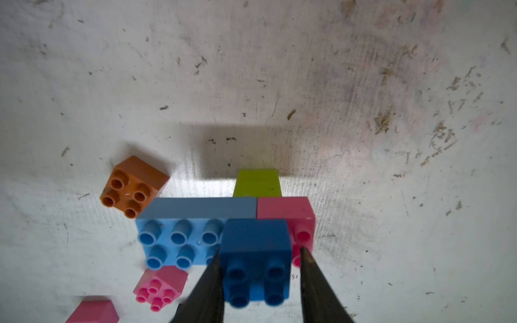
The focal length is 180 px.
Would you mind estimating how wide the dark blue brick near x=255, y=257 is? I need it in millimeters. The dark blue brick near x=255, y=257: about 30 millimeters.
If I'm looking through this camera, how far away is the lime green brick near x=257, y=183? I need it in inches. That's 5.1 inches.
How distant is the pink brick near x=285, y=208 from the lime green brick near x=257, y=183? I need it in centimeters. Best guess: 3.6 centimeters.
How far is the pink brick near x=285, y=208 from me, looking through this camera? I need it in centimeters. Maybe 9.9 centimeters.
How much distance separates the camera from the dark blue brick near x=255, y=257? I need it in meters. 0.077 meters.
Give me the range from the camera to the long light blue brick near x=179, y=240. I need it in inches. 3.8 inches from the camera.
